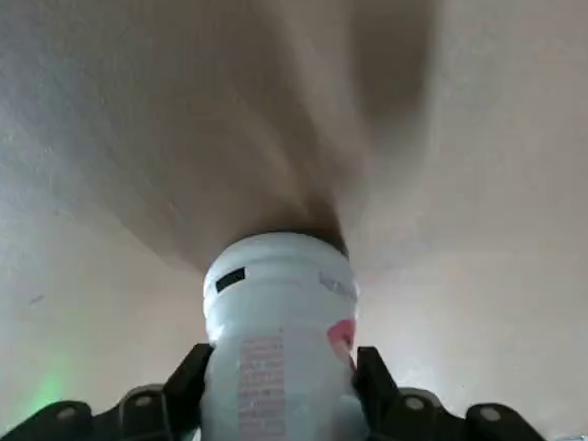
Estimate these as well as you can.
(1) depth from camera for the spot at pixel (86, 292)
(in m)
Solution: 0.181
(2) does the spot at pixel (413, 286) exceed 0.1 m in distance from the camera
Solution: yes
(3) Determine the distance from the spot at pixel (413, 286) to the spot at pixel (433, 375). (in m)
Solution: 0.162
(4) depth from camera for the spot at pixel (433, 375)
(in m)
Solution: 0.310
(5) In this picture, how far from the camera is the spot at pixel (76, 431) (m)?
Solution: 0.096
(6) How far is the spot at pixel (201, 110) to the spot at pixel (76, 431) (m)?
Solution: 0.086
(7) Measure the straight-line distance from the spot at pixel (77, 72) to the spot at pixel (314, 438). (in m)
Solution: 0.110
